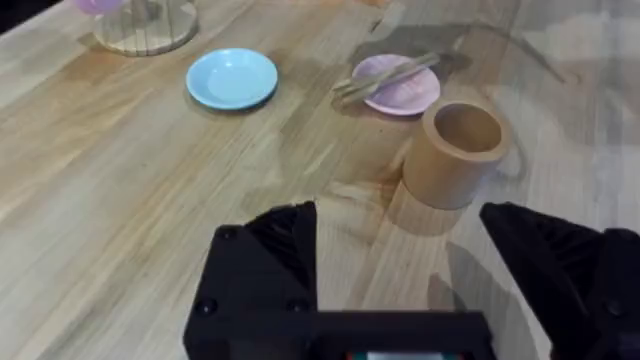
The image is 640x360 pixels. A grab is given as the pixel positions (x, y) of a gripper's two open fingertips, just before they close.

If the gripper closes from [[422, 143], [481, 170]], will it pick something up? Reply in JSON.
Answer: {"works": false, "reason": "too_narrow"}

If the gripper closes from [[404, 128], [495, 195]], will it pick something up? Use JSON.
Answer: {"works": true}

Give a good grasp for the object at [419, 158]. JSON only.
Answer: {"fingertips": [[400, 132], [505, 182]]}

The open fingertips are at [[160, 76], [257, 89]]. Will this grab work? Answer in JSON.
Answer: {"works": false, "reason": "slips"}

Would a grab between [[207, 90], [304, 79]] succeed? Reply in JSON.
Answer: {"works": false, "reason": "slips"}

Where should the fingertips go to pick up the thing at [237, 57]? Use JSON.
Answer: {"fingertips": [[182, 90], [283, 78]]}

